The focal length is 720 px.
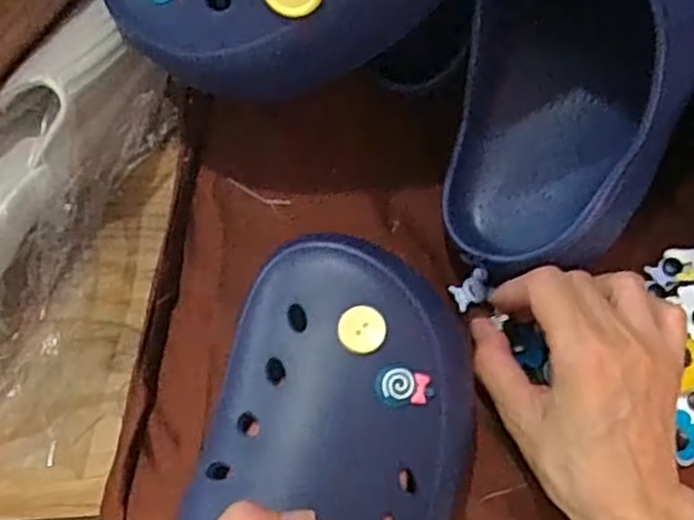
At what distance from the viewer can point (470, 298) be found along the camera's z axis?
0.397 metres

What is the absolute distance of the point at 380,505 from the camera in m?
0.300

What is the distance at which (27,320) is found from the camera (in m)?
0.392

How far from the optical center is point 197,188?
43.2 cm

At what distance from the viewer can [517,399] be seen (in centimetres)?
34.6

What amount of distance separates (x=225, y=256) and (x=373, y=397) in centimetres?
14.9

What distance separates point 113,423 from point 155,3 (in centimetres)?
21.6

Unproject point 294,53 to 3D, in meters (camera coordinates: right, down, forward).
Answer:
(-0.024, -0.096, 0.332)

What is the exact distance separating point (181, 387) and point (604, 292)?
0.225m

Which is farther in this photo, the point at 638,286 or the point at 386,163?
the point at 386,163

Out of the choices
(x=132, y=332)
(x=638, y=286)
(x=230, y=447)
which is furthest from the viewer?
(x=132, y=332)

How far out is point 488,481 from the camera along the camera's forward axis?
372 millimetres

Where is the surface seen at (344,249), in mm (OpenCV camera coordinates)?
(-1, -5, 327)

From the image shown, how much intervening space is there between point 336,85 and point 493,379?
200 millimetres

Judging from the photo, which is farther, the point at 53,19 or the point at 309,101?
the point at 309,101

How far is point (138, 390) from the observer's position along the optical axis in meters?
0.378

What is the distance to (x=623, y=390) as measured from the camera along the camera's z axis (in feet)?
1.043

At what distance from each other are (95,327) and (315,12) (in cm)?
20.9

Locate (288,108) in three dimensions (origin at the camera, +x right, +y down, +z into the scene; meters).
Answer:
(-0.036, -0.094, 0.442)

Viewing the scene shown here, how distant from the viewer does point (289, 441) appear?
0.301 meters

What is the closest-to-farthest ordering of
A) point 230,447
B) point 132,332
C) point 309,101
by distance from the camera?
point 230,447 < point 132,332 < point 309,101

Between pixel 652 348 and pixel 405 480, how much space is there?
0.130 m
